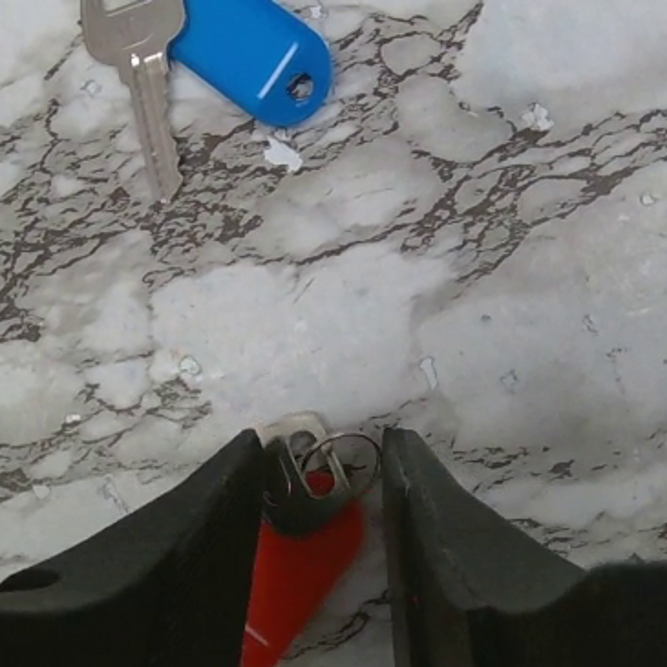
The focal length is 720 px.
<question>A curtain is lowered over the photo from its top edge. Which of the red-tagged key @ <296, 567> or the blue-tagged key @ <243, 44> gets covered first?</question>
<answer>the blue-tagged key</answer>
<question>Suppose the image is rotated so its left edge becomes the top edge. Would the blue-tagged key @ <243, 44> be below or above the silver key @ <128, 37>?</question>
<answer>below</answer>
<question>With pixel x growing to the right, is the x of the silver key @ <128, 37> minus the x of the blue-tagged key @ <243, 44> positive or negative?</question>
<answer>negative</answer>
